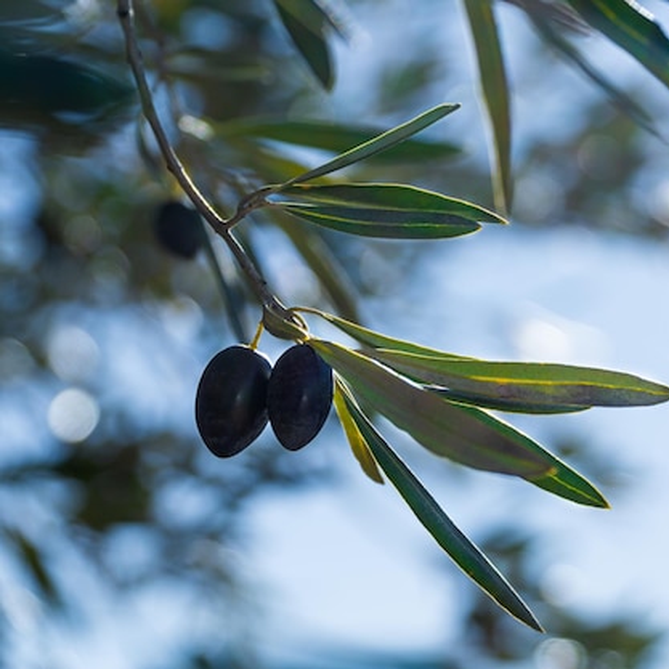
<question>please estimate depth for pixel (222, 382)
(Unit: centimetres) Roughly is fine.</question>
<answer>Approximately 44 centimetres.</answer>
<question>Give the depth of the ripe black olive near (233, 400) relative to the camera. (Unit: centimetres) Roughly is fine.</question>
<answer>44 centimetres or so.</answer>
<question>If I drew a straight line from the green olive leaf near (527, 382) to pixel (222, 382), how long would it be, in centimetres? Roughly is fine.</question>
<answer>Approximately 6 centimetres.</answer>
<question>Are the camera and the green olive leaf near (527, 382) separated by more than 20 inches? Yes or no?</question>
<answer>No</answer>
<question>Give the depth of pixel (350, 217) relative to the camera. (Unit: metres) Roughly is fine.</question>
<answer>It's roughly 0.47 metres from the lens.</answer>
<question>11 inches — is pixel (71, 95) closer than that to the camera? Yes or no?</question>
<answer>No</answer>
